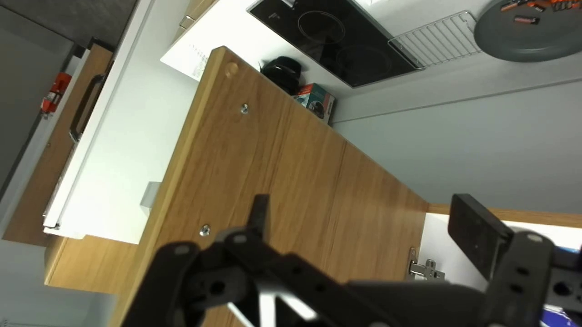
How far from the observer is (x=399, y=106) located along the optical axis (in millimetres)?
1189

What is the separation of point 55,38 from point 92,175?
154.58 inches

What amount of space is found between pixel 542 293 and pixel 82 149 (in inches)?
69.44

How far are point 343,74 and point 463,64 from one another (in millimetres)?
407

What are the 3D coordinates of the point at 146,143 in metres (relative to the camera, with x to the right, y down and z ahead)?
(-0.713, -0.102, 1.628)

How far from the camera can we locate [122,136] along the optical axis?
1.590 metres

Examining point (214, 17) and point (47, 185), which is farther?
point (47, 185)

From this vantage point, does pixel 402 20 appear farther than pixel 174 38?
No

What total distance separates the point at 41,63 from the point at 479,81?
504.4cm

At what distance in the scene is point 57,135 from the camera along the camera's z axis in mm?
3341

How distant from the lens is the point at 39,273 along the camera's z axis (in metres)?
3.394

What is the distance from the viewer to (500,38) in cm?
82.6

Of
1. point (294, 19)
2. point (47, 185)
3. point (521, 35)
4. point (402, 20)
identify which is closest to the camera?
point (521, 35)

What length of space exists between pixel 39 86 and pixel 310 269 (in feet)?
17.269

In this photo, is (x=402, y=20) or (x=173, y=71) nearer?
(x=402, y=20)

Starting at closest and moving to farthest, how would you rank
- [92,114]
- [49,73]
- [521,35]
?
[521,35]
[92,114]
[49,73]

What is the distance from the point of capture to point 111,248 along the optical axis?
2.297m

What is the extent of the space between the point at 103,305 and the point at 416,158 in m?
3.251

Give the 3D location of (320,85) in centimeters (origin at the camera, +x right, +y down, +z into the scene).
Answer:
(11.8, -32.8, 138.3)

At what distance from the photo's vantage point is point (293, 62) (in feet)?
4.154

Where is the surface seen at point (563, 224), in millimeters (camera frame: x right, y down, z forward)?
(334, 75, 413)

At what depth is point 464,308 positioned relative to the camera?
8.6 centimetres

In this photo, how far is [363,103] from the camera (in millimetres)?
1336
